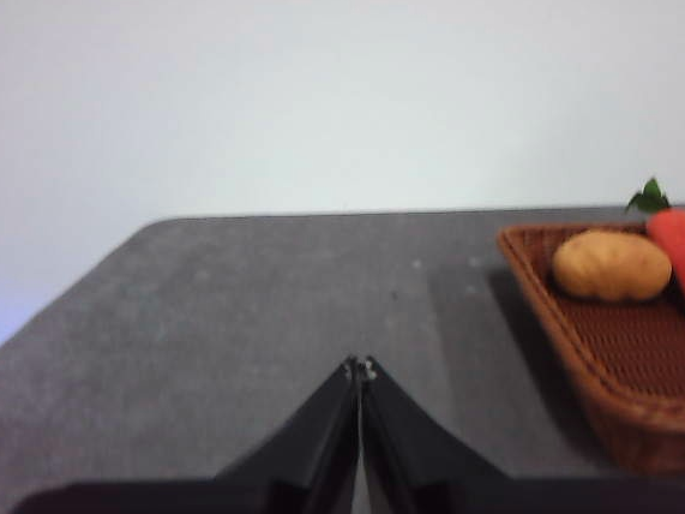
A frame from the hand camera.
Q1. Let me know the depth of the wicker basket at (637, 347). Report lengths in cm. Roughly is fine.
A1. The camera is 41 cm from the wicker basket at (637, 347).

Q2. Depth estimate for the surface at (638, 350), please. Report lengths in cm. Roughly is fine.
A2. It's roughly 40 cm from the lens.

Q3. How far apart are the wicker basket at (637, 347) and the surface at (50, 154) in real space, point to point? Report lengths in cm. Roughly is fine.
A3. 74 cm or so.

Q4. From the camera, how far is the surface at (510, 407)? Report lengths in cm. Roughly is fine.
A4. Its depth is about 37 cm.

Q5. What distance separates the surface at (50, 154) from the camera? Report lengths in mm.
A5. Somewhere near 758 mm.

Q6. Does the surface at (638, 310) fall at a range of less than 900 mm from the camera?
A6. yes

